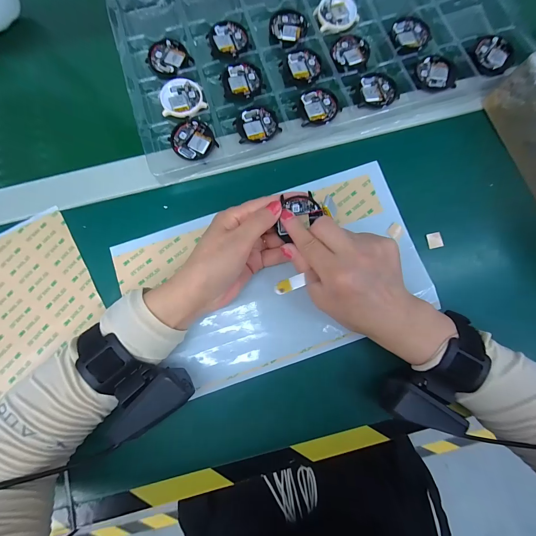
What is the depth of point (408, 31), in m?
0.312
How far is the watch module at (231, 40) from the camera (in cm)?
31.8
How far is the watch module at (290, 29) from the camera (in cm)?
32.2
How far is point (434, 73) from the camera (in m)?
0.302
